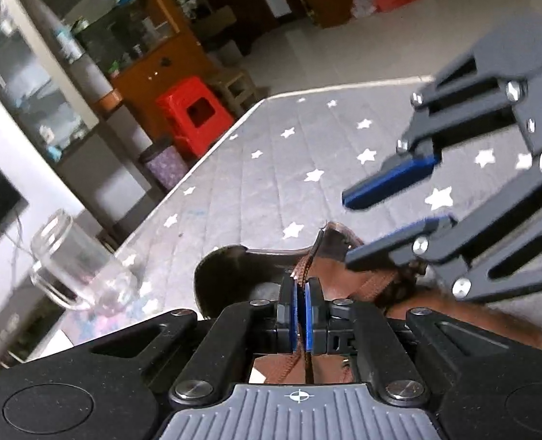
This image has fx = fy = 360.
Q1. In this image, is the spot at pixel (x=121, y=42) over 310 cm away from the camera? Yes or no?
A1. No

Q2. Quick sanity check: the spot at pixel (x=404, y=193) more than 10 cm out from the camera? Yes or no?
A2. Yes

Q3. What's the depth of the spot at pixel (x=307, y=120) in this frame?
A3. Approximately 57.6 cm

Q4. Of the spot at pixel (x=200, y=298) and the spot at pixel (x=314, y=217), which lies nearer to the camera?
A4. The spot at pixel (x=200, y=298)

